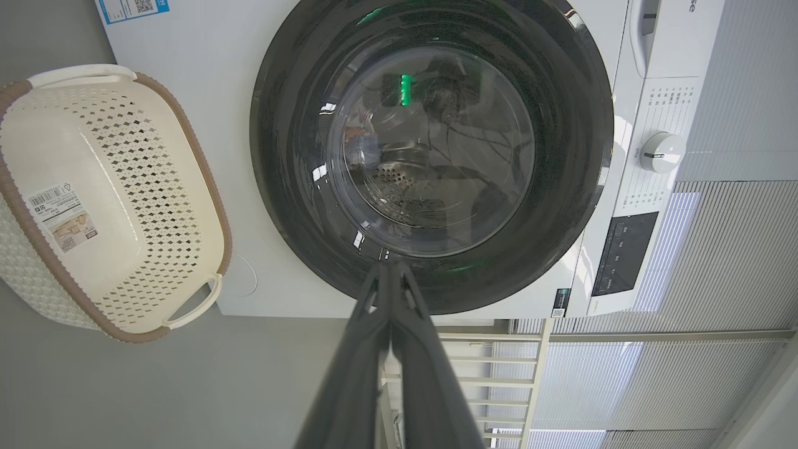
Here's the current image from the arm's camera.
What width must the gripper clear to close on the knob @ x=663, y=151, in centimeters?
~5 centimeters
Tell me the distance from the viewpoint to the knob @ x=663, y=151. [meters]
~0.37 meters
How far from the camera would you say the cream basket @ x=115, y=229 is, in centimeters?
~43 centimeters
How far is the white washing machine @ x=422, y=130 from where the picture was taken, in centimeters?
~44 centimeters
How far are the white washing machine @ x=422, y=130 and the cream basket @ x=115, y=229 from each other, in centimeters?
~47 centimeters
